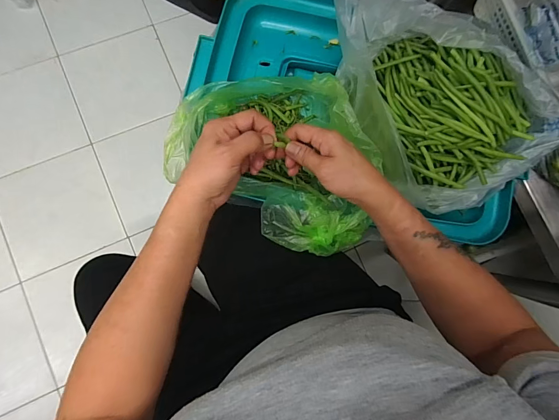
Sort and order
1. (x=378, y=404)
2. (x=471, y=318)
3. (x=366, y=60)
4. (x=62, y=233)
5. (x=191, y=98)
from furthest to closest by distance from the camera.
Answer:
1. (x=62, y=233)
2. (x=191, y=98)
3. (x=366, y=60)
4. (x=471, y=318)
5. (x=378, y=404)

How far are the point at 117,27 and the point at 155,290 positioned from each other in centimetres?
106.1

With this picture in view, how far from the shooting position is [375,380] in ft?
0.739

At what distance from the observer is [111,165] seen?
1.025m

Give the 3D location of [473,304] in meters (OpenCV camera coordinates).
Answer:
(0.190, 0.090, 0.337)

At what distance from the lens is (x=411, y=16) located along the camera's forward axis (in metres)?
0.371

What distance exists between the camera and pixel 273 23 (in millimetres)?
506

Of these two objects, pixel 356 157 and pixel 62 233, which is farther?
pixel 62 233

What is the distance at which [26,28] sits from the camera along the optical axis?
1027 millimetres

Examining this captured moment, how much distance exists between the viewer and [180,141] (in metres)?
0.412

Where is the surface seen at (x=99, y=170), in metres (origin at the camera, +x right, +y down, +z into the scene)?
(-0.535, -0.122, 1.017)

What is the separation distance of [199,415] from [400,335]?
0.479 ft

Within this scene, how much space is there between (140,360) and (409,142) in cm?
40.0

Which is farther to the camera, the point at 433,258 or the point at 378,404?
the point at 433,258

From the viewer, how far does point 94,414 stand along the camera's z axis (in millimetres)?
290

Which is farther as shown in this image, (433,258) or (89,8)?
(89,8)

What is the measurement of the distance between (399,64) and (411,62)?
19 millimetres

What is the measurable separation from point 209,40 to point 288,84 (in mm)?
138

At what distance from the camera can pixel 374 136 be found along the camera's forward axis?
446 mm

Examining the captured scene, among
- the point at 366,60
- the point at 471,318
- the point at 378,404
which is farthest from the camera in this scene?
the point at 366,60

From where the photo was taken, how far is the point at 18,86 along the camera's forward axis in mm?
1016

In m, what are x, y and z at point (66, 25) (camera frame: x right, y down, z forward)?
(-0.676, -0.591, 1.039)

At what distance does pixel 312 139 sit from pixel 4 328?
107.4 cm
